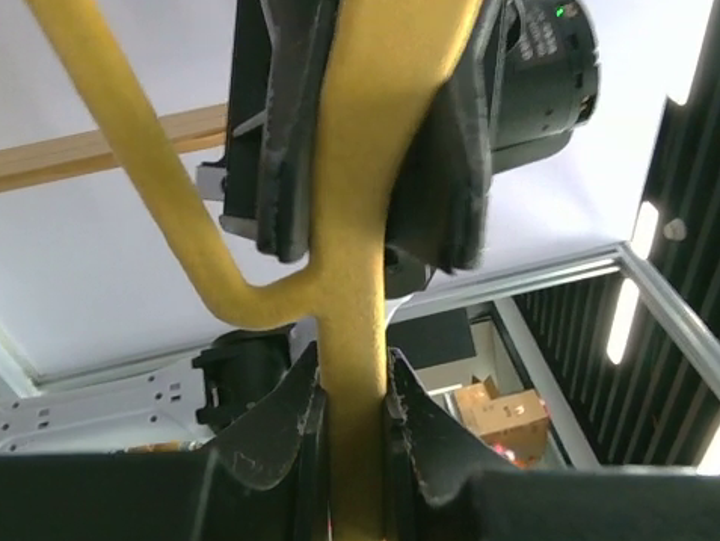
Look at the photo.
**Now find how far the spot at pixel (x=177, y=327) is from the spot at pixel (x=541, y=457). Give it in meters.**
approximately 3.669 m

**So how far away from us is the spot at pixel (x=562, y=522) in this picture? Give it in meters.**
approximately 0.032 m

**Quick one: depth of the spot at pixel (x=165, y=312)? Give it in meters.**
approximately 0.871 m

